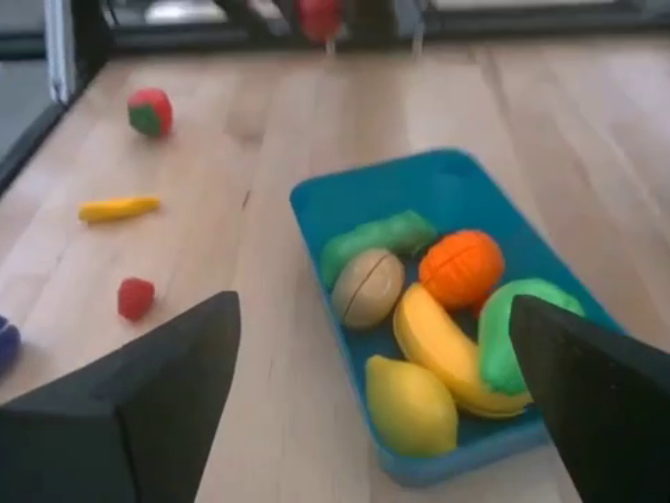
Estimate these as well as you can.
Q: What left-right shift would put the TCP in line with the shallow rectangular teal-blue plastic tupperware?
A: 6.2 cm right
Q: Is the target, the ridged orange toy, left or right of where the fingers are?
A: right
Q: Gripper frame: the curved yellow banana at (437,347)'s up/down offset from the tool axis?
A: 8.4 cm down
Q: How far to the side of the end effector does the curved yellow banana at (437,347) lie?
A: 4.8 cm right
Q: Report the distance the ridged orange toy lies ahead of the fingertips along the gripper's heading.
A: about 15.9 cm
